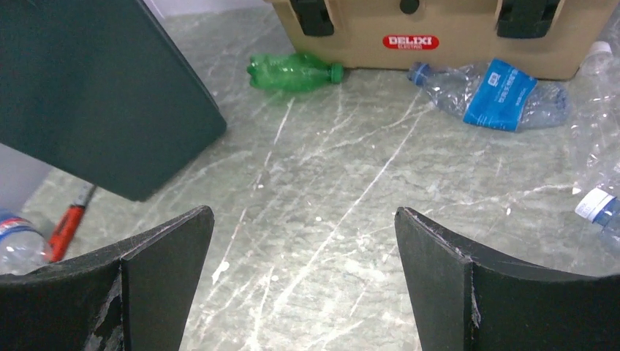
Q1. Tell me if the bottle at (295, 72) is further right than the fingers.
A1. no

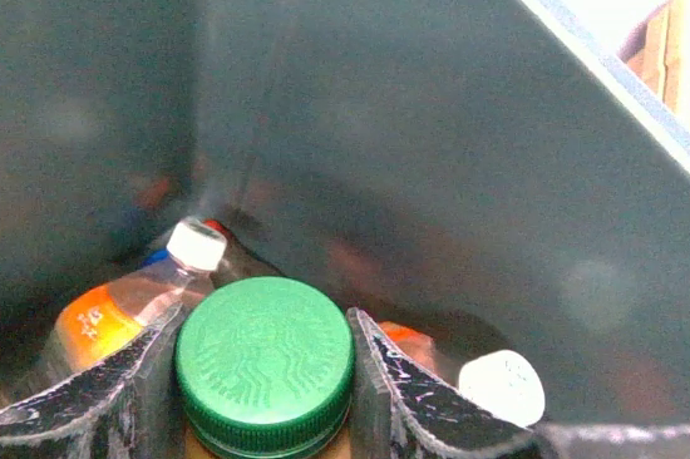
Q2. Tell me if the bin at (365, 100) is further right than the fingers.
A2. yes

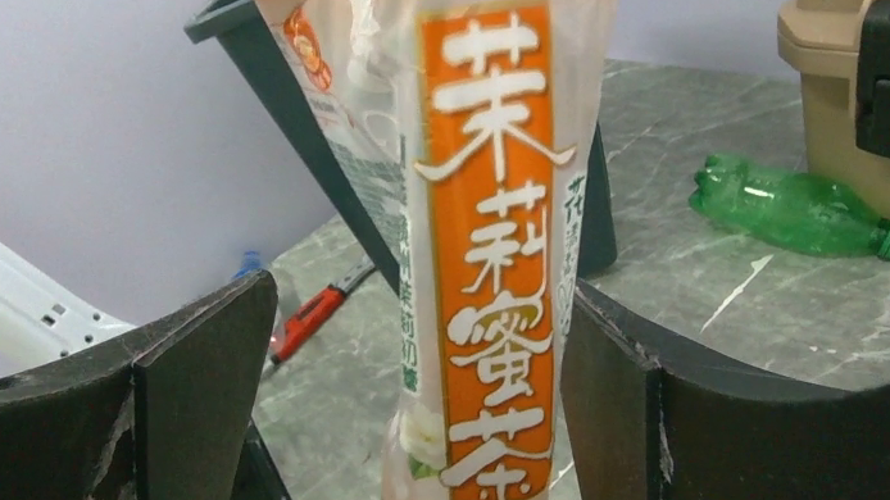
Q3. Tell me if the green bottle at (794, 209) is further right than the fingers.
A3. yes

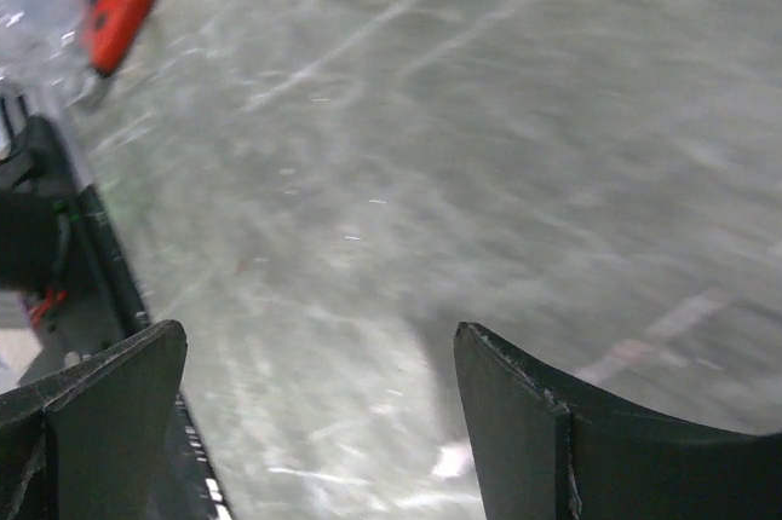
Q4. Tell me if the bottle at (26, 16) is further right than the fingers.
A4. no

